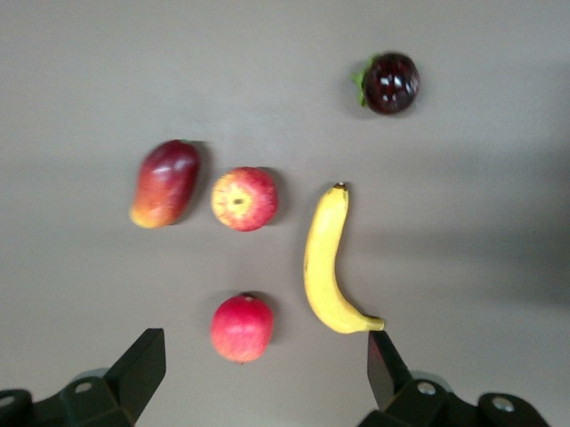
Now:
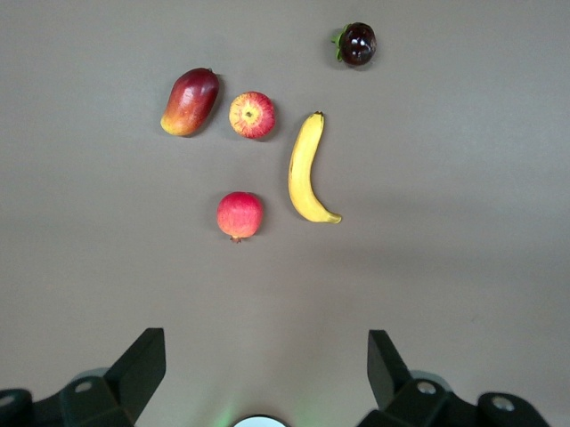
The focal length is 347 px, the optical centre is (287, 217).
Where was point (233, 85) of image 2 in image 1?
[222, 154]
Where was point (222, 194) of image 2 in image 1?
[218, 297]
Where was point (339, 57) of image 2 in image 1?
[364, 104]
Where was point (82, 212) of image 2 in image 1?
[59, 318]
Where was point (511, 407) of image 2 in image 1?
on the gripper
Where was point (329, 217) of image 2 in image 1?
[366, 324]
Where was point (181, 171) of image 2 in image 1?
[167, 267]
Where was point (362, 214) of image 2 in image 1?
[415, 316]
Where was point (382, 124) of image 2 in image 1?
[436, 190]
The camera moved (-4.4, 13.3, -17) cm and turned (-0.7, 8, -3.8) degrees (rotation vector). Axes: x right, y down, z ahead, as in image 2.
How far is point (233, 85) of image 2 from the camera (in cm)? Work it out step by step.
In image 1: (222, 154)
Lens distortion: small
Corrected for the turn = (222, 154) rotated by (0.7, -8, 3.8) degrees = (175, 141)
Parallax in x = 175 − 233 = -58 px
Pixels from centre = 175 − 287 = -112 px
Depth = (focal length × move right − pixels from centre × move ahead) ÷ parallax = (347 × (-4.4) − (-112) × (-17)) ÷ (-58) = (-1526.8 − 1904) ÷ (-58) = -3430.8 ÷ (-58) = 59.2 cm
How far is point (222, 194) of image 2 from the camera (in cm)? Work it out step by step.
In image 1: (218, 297)
Lens distortion: small
Corrected for the turn = (218, 297) rotated by (0.7, -8, 3.8) degrees = (161, 289)
Parallax in y = 289 − 194 = 95 px
Pixels from centre = 289 − 217 = 72 px
Depth = (focal length × move down − pixels from centre × move ahead) ÷ parallax = (347 × 13.3 − 72 × (-17)) ÷ 95 = (4615.1 − (-1224)) ÷ 95 = 5839.1 ÷ 95 = 61.5 cm
